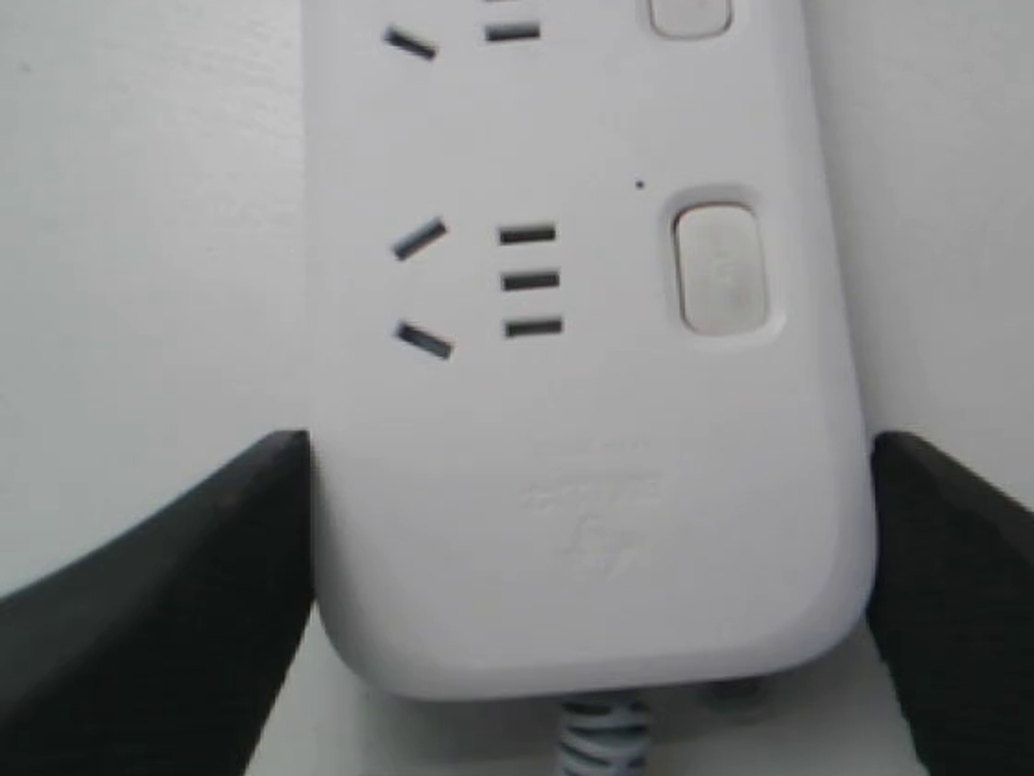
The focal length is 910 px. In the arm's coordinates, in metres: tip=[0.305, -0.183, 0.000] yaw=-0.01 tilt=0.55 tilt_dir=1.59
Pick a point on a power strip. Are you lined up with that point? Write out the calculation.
Power strip: at (588, 435)
Where the gripper would land: (600, 535)
Error right in the image ≈ -0.001 m
Error up in the image ≈ 0.012 m
Image right, in the arm's axes = (cos(yaw), sin(yaw)) = (cos(-0.01), sin(-0.01)) = (1.000, -0.010)
Image up, in the arm's axes = (-sin(yaw), cos(yaw)) = (0.010, 1.000)
Move = error right * image right + error up * image up = -0.001 * (1.000, -0.010) + 0.012 * (0.010, 1.000) = (-0.001, 0.012) m
Goal = tip + move = (0.305, -0.183) + (-0.001, 0.012) = (0.304, -0.171) m
Length of the move = sqrt((-0.001)^2 + 0.012^2) = 0.012 m
Lined up (within 0.02 m)? 0.012 < 0.02, so yes
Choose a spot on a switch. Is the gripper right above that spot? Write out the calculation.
Switch: at (721, 246)
Where the gripper would land: (600, 535)
Error right in the image ≈ 0.016 m
Error up in the image ≈ 0.036 m
Image right, in the arm's axes = (cos(yaw), sin(yaw)) = (cos(-0.01), sin(-0.01)) = (1.000, -0.010)
Image up, in the arm's axes = (-sin(yaw), cos(yaw)) = (0.010, 1.000)
Move = error right * image right + error up * image up = 0.016 * (1.000, -0.010) + 0.036 * (0.010, 1.000) = (0.016, 0.036) m
Goal = tip + move = (0.305, -0.183) + (0.016, 0.036) = (0.321, -0.147) m
Length of the move = sqrt(0.016^2 + 0.036^2) = 0.039 m
Lined up (within 0.02 m)? 0.039 >= 0.02, so no
